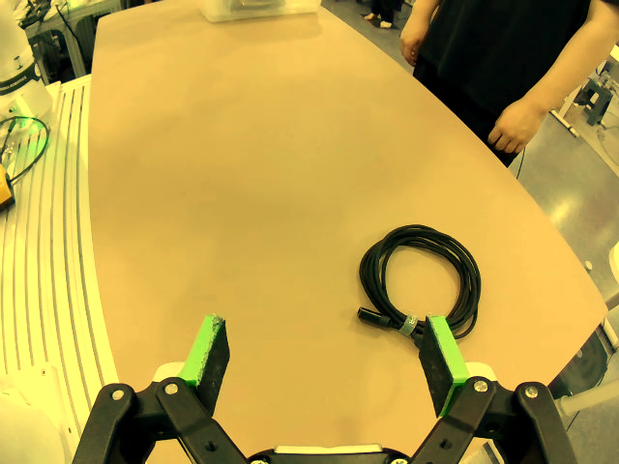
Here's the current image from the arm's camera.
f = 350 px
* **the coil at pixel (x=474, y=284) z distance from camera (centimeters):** 35.5
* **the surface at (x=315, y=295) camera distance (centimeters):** 35.0
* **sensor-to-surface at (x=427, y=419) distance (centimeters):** 28.9
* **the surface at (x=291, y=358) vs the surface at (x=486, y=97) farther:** surface at (x=486, y=97)
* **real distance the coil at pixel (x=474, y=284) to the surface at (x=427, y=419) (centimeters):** 15.4
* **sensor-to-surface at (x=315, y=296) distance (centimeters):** 34.9
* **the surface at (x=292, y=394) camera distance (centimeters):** 29.3
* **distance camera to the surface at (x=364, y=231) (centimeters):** 40.1
